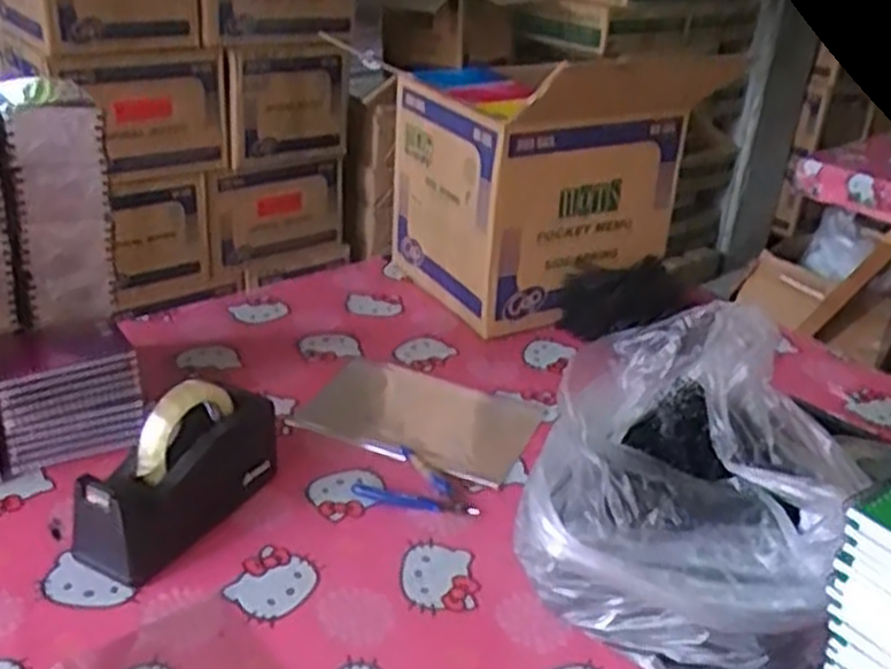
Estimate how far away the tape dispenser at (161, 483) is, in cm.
82.0
